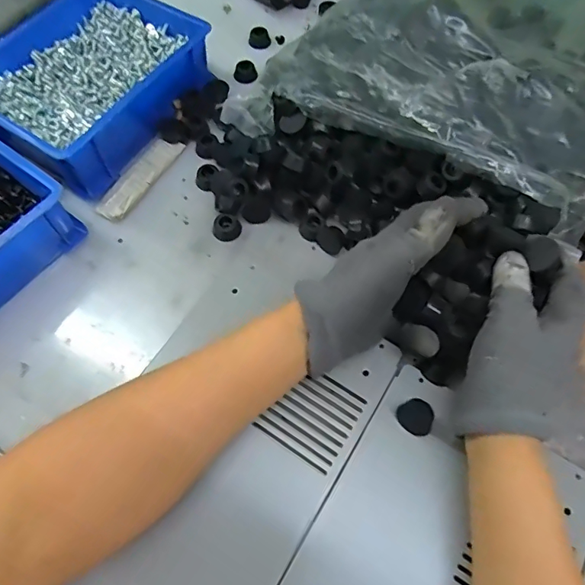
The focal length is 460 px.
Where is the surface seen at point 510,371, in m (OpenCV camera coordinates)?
(0.128, 0.046, 0.273)

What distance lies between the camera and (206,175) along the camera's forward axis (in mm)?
415

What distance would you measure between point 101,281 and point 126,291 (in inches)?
1.02

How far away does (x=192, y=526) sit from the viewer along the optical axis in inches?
18.15

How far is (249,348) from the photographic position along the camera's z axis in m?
0.287

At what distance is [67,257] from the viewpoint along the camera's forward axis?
0.387 meters

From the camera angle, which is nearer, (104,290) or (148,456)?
(148,456)

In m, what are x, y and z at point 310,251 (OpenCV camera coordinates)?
(0.016, -0.036, 0.400)

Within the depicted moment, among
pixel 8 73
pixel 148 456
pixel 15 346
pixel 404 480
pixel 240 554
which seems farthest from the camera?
pixel 240 554

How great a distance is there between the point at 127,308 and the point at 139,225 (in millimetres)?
78

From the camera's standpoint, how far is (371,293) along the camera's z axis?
11.33 inches

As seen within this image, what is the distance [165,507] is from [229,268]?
181 mm

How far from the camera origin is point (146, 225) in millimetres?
403

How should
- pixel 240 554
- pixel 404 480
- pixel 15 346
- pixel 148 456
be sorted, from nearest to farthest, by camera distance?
pixel 148 456 < pixel 404 480 < pixel 15 346 < pixel 240 554

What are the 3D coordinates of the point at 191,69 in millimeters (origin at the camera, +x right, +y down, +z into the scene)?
(-96, -213, 433)

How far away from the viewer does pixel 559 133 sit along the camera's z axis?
0.374 metres

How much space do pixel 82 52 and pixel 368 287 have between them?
0.375m

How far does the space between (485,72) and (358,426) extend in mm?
294

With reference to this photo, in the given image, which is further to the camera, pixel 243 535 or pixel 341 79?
pixel 243 535

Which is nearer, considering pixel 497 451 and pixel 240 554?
pixel 497 451

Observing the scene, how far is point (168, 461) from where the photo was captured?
0.273 metres

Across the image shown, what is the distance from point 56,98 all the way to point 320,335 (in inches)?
13.01

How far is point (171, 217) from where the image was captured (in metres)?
0.408
